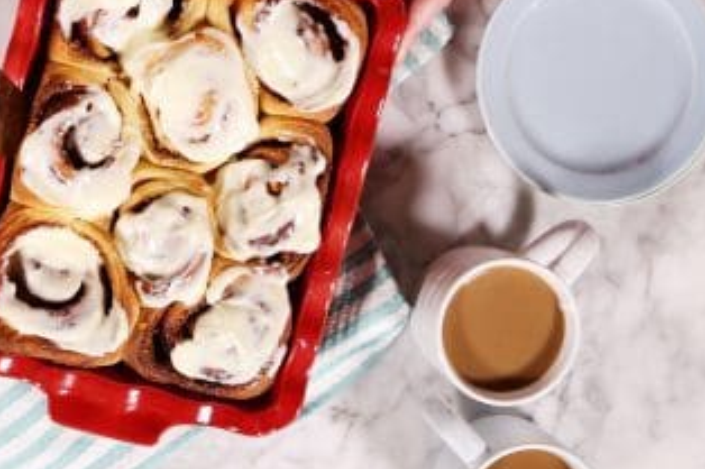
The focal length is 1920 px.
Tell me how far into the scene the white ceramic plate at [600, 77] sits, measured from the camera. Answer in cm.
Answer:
Roughly 126.9 cm.
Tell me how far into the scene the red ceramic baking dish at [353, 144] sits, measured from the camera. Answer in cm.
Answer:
Roughly 114.6 cm.
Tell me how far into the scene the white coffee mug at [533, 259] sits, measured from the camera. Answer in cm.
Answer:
Roughly 123.6 cm.
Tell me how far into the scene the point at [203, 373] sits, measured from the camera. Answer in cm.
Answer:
Roughly 112.5 cm.
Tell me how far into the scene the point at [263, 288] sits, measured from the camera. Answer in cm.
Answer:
Roughly 113.3 cm.
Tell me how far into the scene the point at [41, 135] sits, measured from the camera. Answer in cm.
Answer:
Roughly 112.8 cm.
